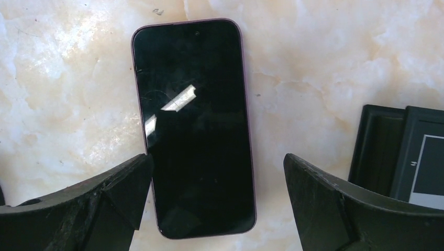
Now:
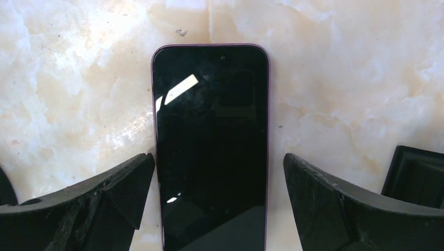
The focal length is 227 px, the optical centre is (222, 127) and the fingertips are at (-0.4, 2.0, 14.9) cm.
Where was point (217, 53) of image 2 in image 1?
[191, 29]
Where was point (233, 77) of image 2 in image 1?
[209, 51]
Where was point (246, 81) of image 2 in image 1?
[222, 53]
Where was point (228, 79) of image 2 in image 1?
[204, 53]
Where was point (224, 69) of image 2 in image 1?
[200, 44]
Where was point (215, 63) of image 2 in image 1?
[191, 38]
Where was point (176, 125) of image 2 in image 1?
[159, 101]
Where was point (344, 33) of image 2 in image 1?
[308, 6]
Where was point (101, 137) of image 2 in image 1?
[86, 119]
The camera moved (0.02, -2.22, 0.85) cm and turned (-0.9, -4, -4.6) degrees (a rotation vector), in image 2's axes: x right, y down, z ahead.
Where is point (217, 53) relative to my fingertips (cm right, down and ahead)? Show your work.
Same point in image 1: (191, 29)
Lens distortion: small
With the camera's turn undone = (191, 29) rotated by (0.9, 4, 4.6) degrees = (215, 24)
Parallax in y = 24 - 53 = -29 px
Pixels from centre = 24 - 127 = -103 px
Depth = (focal length * move down - pixels from centre * move ahead) / parallax = (227 * (-2.22) - (-103) * 0.85) / (-29) = (-503.94 - (-87.55)) / (-29) = -416.39 / (-29) = 14.4 cm
Right of the camera = (x - centre x) * depth / focal length = (217 - 222) * 14.4 / 227 = -0.3 cm
Down from the camera = (y - centre y) * depth / focal length = (53 - 127) * 14.4 / 227 = -4.7 cm
Offset = (right, down, depth) - fingertips = (-0.3, -4.7, 14.4) - (-0.4, 2.0, 14.9) = (0.1, -6.7, -0.5) cm
Between the fingers? no
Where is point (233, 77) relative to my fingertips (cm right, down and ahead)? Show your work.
Same point in image 1: (209, 51)
Lens distortion: small
With the camera's turn undone = (209, 51) rotated by (0.9, 4, 4.6) degrees = (231, 47)
Parallax in y = 47 - 77 = -30 px
Pixels from centre = 47 - 127 = -80 px
Depth = (focal length * move down - pixels from centre * move ahead) / parallax = (227 * (-2.22) - (-80) * 0.85) / (-30) = (-503.94 - (-68)) / (-30) = -435.94 / (-30) = 14.5 cm
Right of the camera = (x - centre x) * depth / focal length = (233 - 222) * 14.5 / 227 = 0.7 cm
Down from the camera = (y - centre y) * depth / focal length = (77 - 127) * 14.5 / 227 = -3.2 cm
Offset = (right, down, depth) - fingertips = (0.7, -3.2, 14.5) - (-0.4, 2.0, 14.9) = (1.1, -5.2, -0.4) cm
Between the fingers? no
